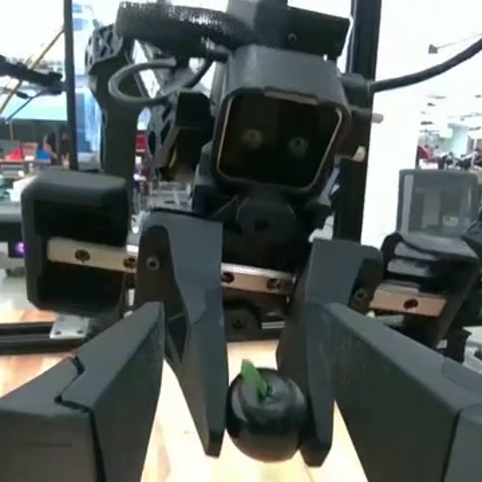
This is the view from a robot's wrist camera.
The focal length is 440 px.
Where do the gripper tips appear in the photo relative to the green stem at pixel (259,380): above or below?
above
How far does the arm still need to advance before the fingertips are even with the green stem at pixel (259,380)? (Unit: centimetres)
1
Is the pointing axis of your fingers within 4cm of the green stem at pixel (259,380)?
yes
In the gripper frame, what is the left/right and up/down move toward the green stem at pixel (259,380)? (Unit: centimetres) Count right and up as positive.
1, -3
